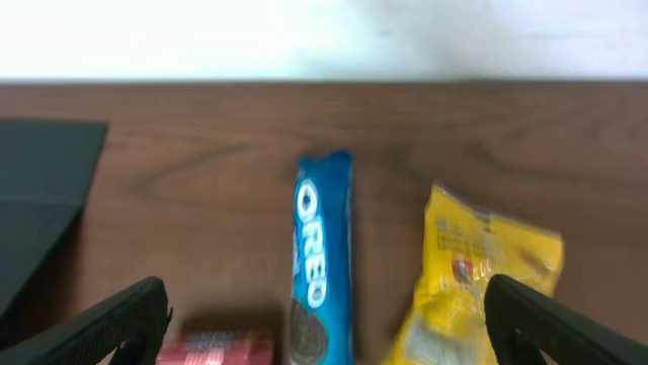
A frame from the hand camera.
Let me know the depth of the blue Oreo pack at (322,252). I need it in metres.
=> Maybe 0.217 m.
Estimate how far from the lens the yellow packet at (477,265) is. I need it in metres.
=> 0.228 m from the camera.
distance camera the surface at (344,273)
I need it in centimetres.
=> It's roughly 21.9 cm from the lens.
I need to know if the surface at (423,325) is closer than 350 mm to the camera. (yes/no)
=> yes
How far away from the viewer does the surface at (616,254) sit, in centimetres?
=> About 25.8 cm from the camera.
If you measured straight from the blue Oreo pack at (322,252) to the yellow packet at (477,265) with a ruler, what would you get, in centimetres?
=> Around 11.0 cm, point to point.
